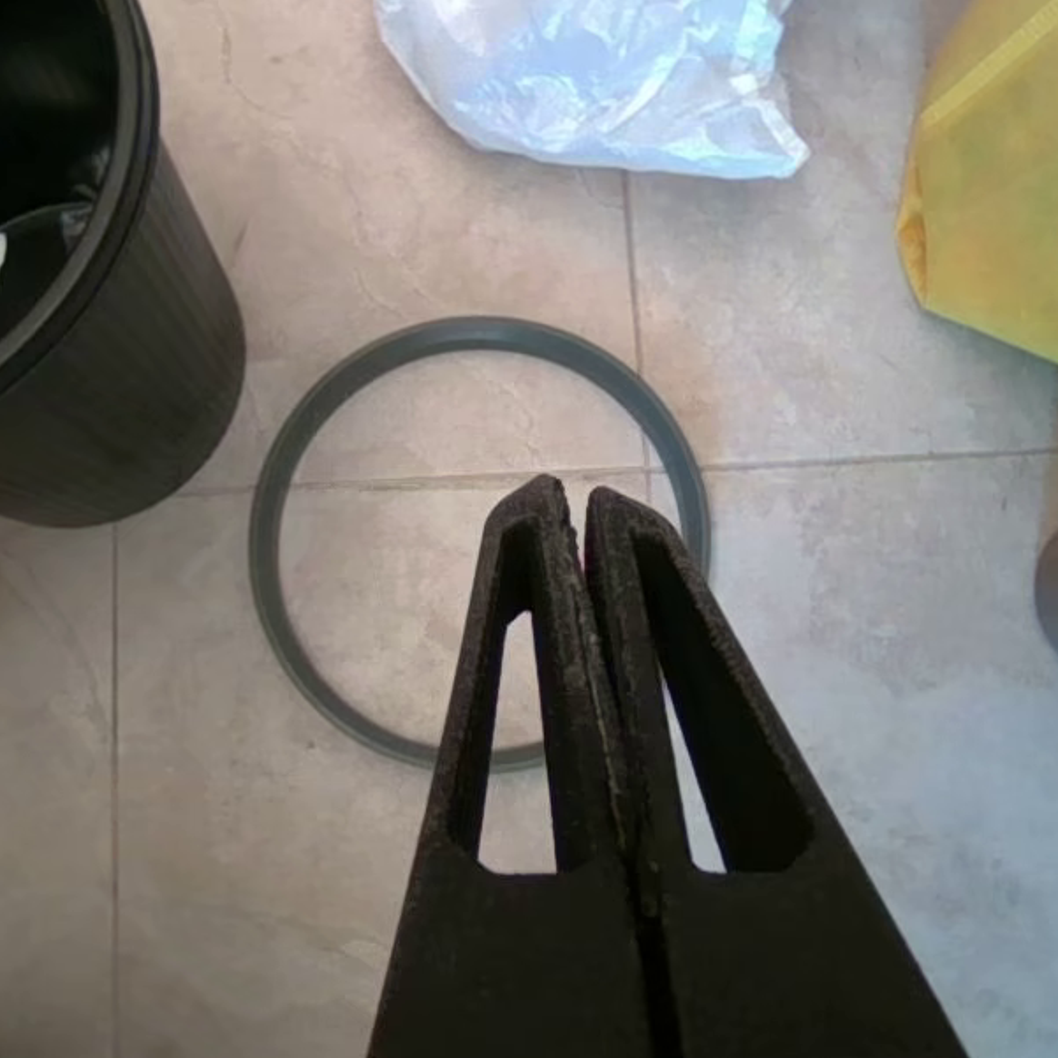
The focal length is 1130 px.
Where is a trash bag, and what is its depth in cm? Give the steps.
Position in the image: (583, 41)
Endpoints: (393, 53), (775, 53)
Apparent size = 775 − 393 = 382 px
Actual size ≈ 20.8 cm
Distance = focal length × actual size ÷ apparent size = 1130 × 20.8 ÷ 382 = 61.5 cm
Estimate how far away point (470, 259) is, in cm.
65.5
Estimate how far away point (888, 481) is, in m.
0.631
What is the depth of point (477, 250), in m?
0.655
